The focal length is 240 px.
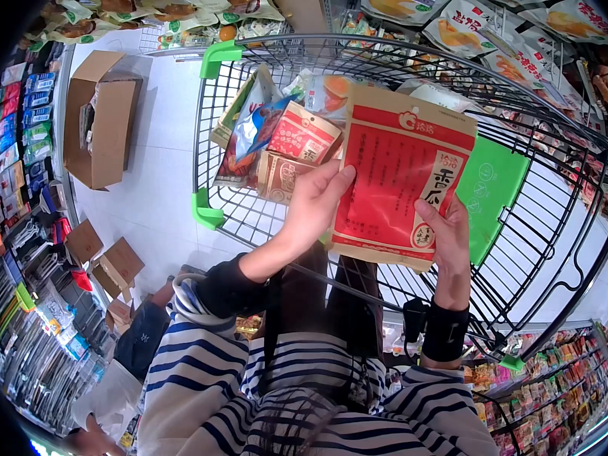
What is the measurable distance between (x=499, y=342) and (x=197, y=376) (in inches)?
20.92

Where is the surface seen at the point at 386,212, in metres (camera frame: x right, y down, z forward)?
(0.091, -0.017, 0.248)

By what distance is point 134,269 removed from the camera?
146.1 cm

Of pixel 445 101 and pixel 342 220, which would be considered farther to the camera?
pixel 445 101

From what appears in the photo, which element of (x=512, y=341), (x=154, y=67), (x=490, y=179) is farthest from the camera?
(x=512, y=341)

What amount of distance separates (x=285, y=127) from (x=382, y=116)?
332 millimetres

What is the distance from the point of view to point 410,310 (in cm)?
28.4

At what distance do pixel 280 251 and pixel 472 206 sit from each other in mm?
423

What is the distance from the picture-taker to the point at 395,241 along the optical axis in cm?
26.1

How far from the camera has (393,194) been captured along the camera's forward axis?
9.21 inches

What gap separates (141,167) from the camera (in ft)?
3.548

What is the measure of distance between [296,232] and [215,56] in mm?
328

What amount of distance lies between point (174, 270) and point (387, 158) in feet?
5.595

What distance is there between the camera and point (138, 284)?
1651mm

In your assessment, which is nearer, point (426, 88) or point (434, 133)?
point (434, 133)

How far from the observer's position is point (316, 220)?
23.3 centimetres

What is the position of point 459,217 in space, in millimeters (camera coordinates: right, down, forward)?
(181, -14, 231)

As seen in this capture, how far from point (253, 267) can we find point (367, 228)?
0.454ft

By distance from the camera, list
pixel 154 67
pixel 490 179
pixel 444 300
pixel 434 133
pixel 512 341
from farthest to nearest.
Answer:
pixel 512 341
pixel 154 67
pixel 490 179
pixel 444 300
pixel 434 133

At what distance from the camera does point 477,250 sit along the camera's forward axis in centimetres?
39.6

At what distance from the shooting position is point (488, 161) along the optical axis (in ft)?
1.187

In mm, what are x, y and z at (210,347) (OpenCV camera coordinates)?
(-116, 144, 241)
